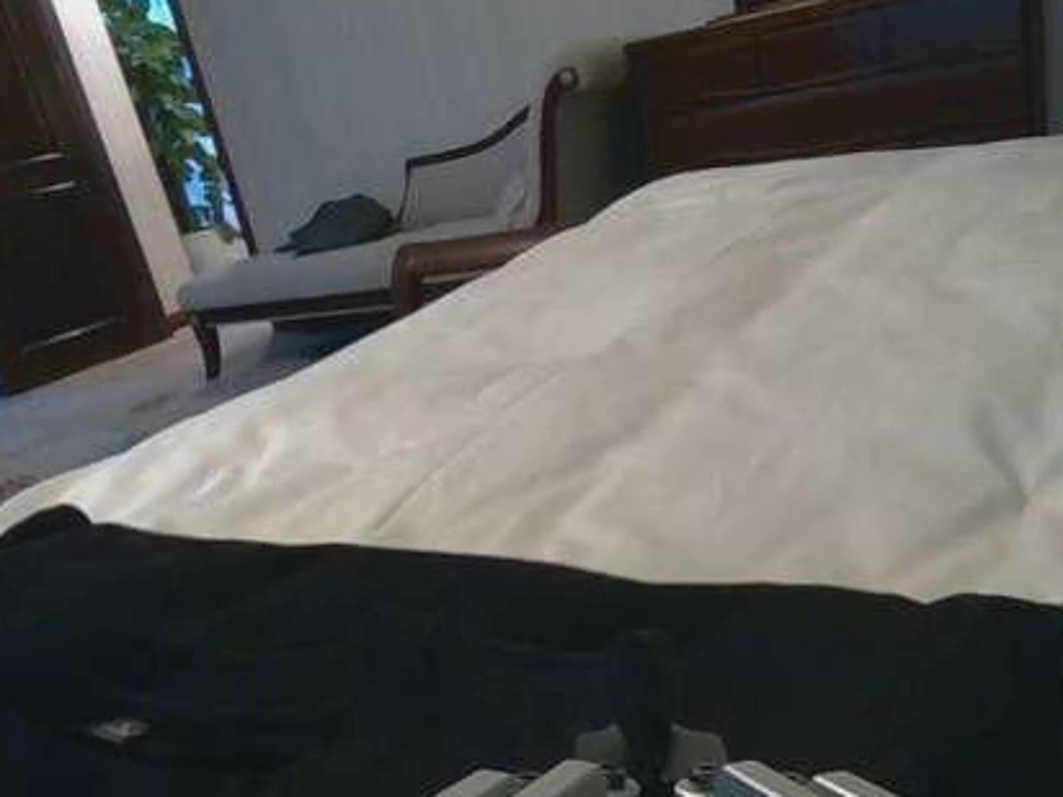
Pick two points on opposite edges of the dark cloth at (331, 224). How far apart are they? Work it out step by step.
Actual span: about 41.2 cm
Opposite edges: (289, 234), (390, 211)
Span in the image = sqrt((390 - 289)^2 + (234 - 211)^2) = 104 px
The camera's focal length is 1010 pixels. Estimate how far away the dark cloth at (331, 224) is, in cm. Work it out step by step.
Distance from the camera = focal length * actual span / span in the image = 1010 * 41.2 / 104 = 400.1 cm
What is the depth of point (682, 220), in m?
1.242
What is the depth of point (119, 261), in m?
4.754
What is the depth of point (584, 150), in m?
3.080
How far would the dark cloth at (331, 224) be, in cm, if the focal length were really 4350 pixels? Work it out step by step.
Distance from the camera = focal length * actual span / span in the image = 4350 * 41.2 / 104 = 1723.3 cm
